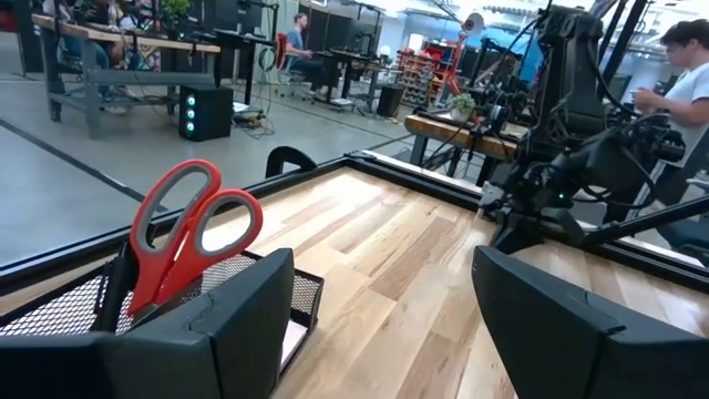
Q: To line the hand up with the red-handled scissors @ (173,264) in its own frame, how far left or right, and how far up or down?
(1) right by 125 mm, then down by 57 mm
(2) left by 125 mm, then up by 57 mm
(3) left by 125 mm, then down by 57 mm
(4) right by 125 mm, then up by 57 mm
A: 3
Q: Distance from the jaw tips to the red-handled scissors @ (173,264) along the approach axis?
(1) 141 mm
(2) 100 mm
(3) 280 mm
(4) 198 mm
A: 2
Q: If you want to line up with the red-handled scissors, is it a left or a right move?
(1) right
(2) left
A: 2
